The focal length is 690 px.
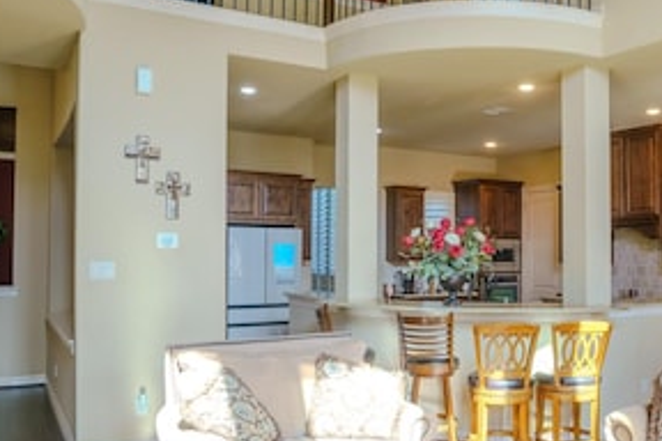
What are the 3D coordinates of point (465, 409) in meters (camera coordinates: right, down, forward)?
(1.02, 1.42, 5.05)

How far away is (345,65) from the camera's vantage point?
5.55 meters

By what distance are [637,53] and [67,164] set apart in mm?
5431

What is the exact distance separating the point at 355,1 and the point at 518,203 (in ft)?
11.6

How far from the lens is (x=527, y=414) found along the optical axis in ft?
14.7

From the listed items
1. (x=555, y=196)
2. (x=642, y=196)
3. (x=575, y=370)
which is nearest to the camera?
(x=575, y=370)

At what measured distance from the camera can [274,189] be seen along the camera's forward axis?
8.03m

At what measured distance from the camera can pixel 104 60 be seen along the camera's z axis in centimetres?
509

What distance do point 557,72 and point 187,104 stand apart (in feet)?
9.37

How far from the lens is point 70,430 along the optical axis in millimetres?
5295

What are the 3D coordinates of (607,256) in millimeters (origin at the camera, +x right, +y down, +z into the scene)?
(2275, 291, 5377)

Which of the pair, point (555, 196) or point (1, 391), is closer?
point (1, 391)

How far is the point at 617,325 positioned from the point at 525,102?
2.40 meters

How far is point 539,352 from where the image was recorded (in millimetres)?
5042

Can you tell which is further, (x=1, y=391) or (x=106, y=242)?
(x=1, y=391)

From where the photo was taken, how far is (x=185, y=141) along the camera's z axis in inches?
208

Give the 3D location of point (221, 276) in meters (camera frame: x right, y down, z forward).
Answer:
(-0.77, 0.43, 5.37)

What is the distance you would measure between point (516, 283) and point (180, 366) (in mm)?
6738

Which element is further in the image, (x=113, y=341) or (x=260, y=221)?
(x=260, y=221)

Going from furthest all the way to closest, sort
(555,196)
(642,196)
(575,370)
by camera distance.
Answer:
1. (555,196)
2. (642,196)
3. (575,370)

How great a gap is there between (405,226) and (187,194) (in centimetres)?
415

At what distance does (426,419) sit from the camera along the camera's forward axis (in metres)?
3.32

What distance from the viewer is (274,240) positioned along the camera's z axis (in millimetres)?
7977
